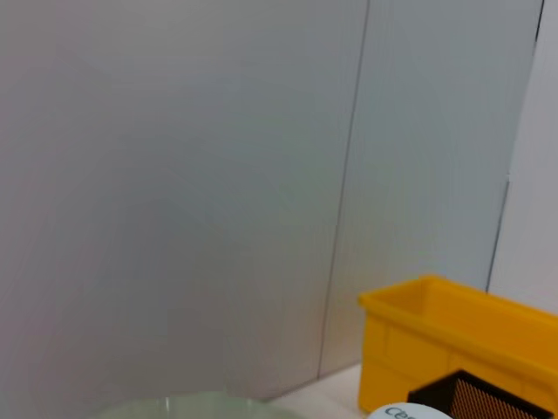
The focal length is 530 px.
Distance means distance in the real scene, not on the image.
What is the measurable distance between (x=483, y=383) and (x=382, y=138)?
27.9cm

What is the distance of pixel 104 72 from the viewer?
34.4 centimetres

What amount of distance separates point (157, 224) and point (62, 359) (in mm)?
112

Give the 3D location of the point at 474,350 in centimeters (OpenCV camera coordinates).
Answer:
(16.1, 11.1, 42.9)

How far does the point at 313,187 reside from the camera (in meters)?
0.514

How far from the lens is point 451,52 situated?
635 millimetres

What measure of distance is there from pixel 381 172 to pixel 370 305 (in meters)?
0.161

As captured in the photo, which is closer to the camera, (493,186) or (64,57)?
(64,57)

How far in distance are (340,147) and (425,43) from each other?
6.78 inches

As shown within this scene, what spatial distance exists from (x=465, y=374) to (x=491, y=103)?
0.462 metres

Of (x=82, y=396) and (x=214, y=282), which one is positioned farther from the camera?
(x=214, y=282)

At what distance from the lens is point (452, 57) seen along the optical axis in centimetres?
63.9

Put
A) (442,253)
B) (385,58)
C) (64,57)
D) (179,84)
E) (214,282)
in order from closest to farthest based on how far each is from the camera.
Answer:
(64,57) → (179,84) → (214,282) → (385,58) → (442,253)

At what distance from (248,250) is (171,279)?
0.081 metres

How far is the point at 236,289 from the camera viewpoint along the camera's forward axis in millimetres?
471

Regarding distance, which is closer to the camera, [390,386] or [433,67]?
[390,386]

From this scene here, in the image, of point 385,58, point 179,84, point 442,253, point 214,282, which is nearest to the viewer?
point 179,84

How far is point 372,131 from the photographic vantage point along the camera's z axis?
0.560 m

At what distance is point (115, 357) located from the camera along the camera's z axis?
398mm

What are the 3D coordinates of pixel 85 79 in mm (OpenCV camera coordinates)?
(-118, -83, 336)

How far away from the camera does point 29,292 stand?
34.2 cm

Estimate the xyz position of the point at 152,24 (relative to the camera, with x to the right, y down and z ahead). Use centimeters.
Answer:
(-8.1, -12.6, 35.9)

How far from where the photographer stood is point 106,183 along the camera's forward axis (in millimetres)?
362
